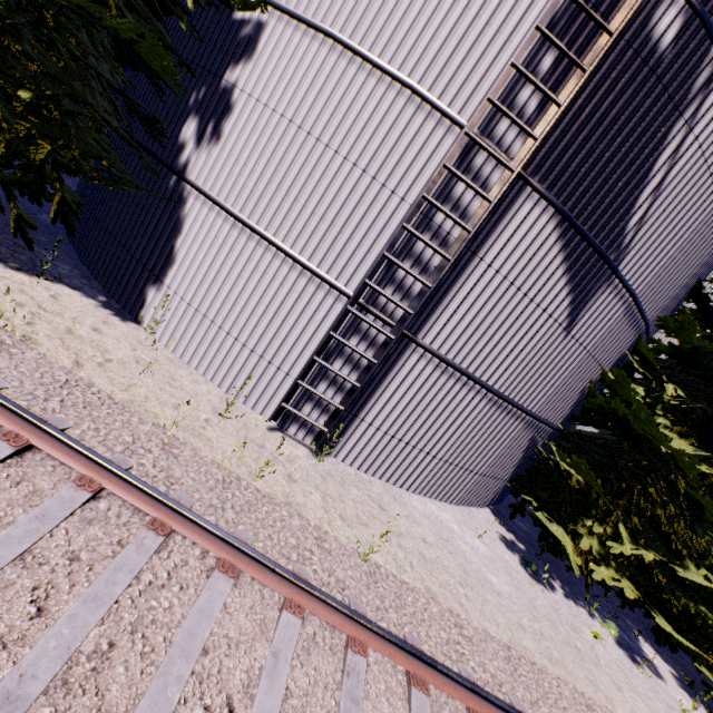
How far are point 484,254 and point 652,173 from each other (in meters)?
3.12

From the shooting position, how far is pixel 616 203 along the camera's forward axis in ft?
19.9

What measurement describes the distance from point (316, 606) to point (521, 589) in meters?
5.33

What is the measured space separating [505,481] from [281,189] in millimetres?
8486

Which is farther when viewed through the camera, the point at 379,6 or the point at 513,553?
the point at 513,553

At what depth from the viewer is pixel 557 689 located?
506cm

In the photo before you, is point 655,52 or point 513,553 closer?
point 655,52

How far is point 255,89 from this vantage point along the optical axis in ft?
19.4

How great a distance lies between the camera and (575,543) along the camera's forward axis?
812cm

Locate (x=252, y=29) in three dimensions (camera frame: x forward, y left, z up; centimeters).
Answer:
(589, 172, 541)

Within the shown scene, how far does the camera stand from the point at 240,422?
6.10 meters

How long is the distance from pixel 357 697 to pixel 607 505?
765 centimetres

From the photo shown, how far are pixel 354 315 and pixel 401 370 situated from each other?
133 cm

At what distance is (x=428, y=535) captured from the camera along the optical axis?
6.63m

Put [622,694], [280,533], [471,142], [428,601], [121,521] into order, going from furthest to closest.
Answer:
1. [622,694]
2. [471,142]
3. [428,601]
4. [280,533]
5. [121,521]

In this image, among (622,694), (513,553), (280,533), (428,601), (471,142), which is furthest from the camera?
(513,553)

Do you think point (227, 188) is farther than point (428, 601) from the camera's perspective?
Yes

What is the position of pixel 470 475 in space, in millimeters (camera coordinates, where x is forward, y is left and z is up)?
(8117, -2600, -2702)

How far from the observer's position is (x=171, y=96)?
6.66 m

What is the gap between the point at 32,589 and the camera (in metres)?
2.56

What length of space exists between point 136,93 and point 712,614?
17.3 metres

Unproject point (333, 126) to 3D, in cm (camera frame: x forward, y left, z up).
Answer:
(565, 36, 365)

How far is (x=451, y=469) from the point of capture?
25.5 feet
